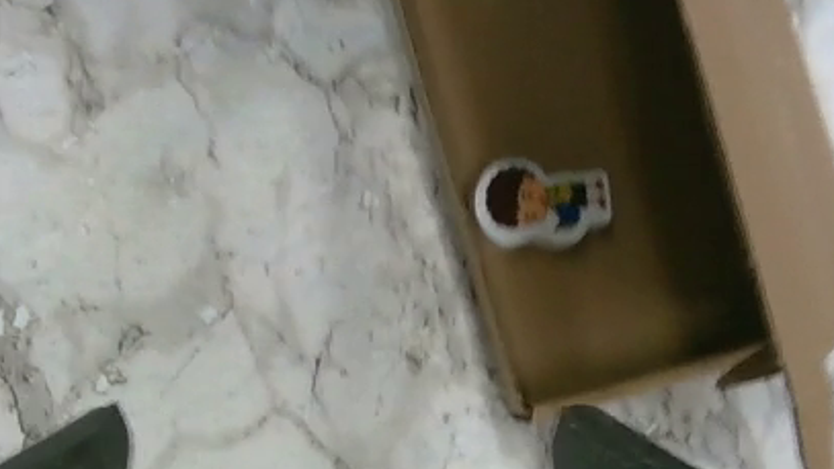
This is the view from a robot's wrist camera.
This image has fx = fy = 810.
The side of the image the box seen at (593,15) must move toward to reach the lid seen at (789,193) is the right.
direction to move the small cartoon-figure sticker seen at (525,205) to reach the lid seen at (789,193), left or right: right
